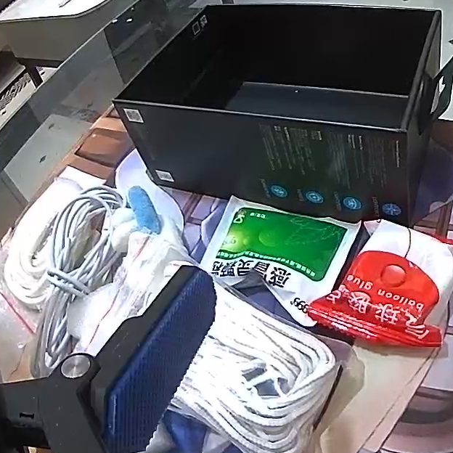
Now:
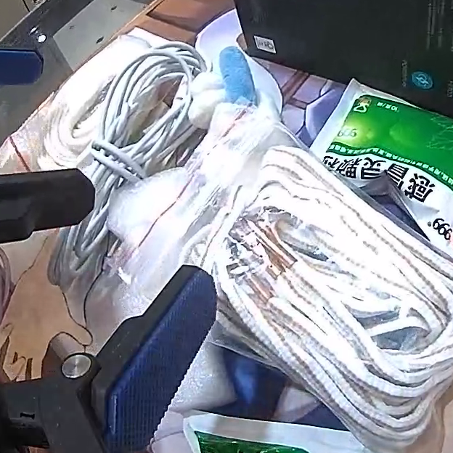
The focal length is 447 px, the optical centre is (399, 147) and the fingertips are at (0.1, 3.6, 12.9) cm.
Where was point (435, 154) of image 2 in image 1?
[291, 249]
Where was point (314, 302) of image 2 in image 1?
[206, 366]
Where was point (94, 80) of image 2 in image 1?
[42, 217]
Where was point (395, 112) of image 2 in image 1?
[263, 219]
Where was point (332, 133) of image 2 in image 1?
[219, 242]
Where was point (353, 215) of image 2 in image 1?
[225, 305]
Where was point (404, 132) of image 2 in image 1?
[269, 235]
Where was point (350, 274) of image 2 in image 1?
[228, 345]
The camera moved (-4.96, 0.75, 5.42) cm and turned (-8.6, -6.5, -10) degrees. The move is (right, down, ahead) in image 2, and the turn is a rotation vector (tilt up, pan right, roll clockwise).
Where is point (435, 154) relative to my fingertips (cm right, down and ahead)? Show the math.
Same point in image 1: (291, 249)
Lens distortion: small
Corrected for the turn = (291, 249) rotated by (8.6, 6.5, 10) degrees = (335, 164)
Disparity in x = 335 - 435 = -100 px
Pixels from centre = 335 - 399 = -64 px
Depth = (focal length * move right - pixels from centre * move ahead) / disparity = (447 * (-4.96) - (-64) * 5.42) / (-100) = (-2217.12 - (-346.88)) / (-100) = -1870.24 / (-100) = 18.7 cm
Right of the camera = (x - centre x) * depth / focal length = (435 - 399) * 18.7 / 447 = 1.5 cm
Down from the camera = (y - centre y) * depth / focal length = (154 - 147) * 18.7 / 447 = 0.3 cm
From the fingertips = (right, down, depth) - fingertips = (1.5, 0.3, 18.7) - (0.1, 3.6, 12.9) = (1.4, -3.3, 5.8) cm
Between the fingers? no
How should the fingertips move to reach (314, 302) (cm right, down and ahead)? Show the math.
Same point in image 1: (206, 366)
Lens distortion: too large to triangulate
Estimated depth ~ 12.2 cm
Right of the camera ~ -2.5 cm
Down from the camera ~ 4.5 cm
From the fingertips = (right, down, depth) - fingertips = (-2.5, 4.5, 12.2) - (0.1, 3.6, 12.9) = (-2.6, 0.9, -0.7) cm
Between the fingers? maybe
